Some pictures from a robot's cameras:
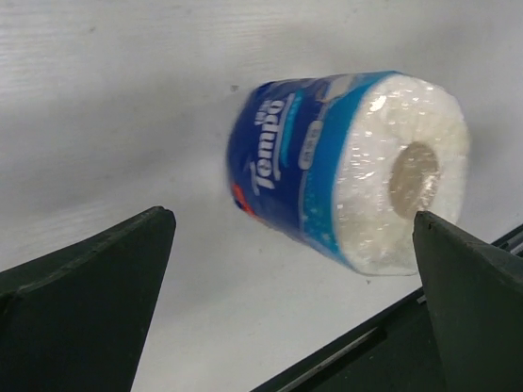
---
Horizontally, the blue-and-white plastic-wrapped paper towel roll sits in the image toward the right.
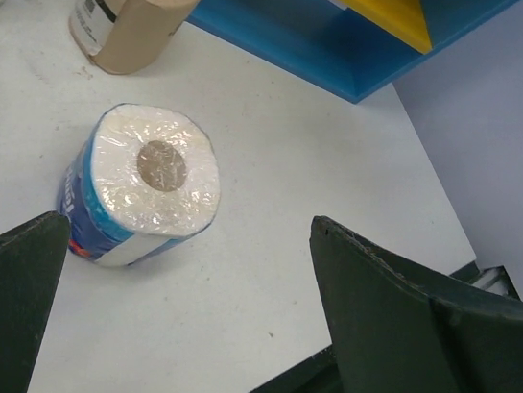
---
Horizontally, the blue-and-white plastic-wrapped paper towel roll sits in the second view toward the left.
